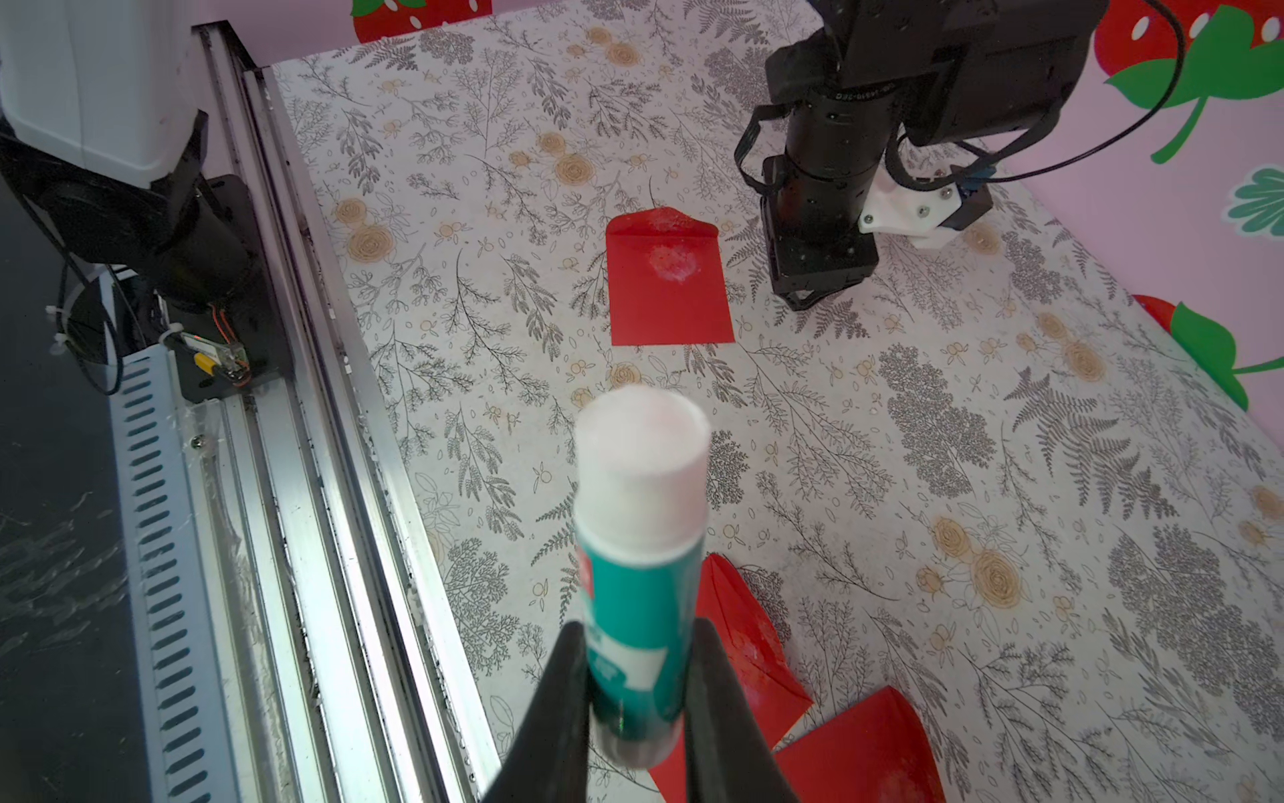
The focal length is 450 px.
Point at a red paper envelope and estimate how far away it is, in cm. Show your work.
Pixel: (666, 282)
Edge pixels: (664, 207), (673, 344)
Size in the image = √((673 − 664)² + (344 − 207)²) = 137 px
Physical size ≈ 11.4 cm
Distance from the camera = focal length × physical size ÷ size in the image = 450 × 11.4 ÷ 137 = 37.4 cm
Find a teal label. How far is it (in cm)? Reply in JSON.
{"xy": [653, 614], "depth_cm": 6.7}
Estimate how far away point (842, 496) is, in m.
0.344
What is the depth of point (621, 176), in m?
0.445
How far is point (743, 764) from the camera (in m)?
0.063
